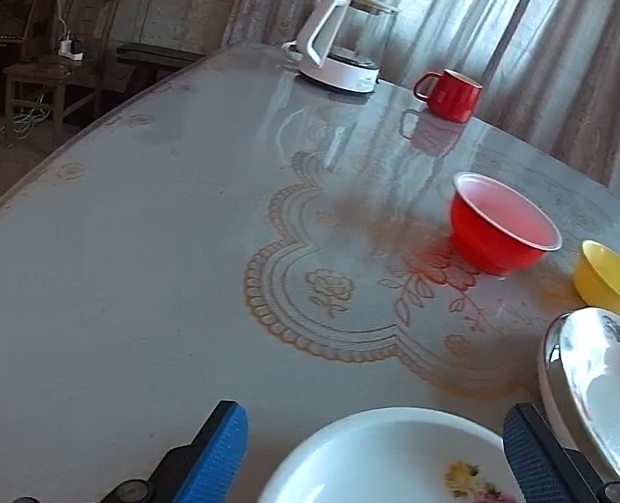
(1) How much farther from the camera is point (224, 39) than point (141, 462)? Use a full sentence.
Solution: With point (141, 462) set to zero depth, point (224, 39) sits at 63.2 inches.
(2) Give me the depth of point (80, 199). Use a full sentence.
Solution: The distance between the camera and point (80, 199) comes out to 10.8 inches.
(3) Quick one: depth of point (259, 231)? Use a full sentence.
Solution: Looking through the camera, point (259, 231) is about 11.9 inches away.
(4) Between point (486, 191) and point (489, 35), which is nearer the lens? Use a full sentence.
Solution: From the camera's viewpoint, the closer of point (489, 35) and point (486, 191) is point (486, 191).
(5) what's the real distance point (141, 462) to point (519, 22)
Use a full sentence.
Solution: Measured in 3D, the distance from point (141, 462) to point (519, 22) is 78.6 inches.
